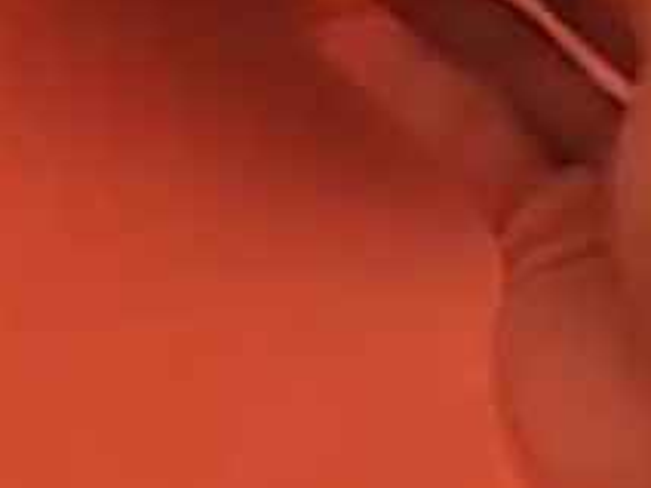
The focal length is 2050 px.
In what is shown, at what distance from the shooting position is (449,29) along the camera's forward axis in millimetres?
334

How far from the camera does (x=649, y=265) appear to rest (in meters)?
0.285

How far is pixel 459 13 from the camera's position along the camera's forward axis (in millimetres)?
336

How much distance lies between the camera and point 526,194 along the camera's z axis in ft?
1.105

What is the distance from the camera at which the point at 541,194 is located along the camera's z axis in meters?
0.336

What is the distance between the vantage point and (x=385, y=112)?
0.334 meters
